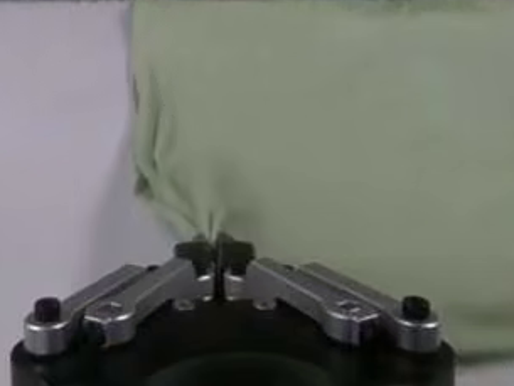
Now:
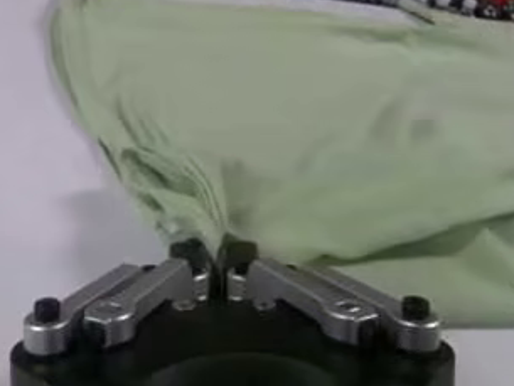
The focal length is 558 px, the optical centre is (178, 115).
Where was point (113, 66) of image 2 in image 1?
[180, 70]
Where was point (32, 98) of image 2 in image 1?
[125, 98]
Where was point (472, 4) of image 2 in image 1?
out of view
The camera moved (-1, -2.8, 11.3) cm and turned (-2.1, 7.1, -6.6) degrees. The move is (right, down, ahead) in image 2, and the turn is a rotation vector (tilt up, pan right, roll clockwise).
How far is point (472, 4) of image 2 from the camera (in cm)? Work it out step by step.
Match in image 1: out of view, so can't triangulate
Estimated depth ≈ 135.3 cm
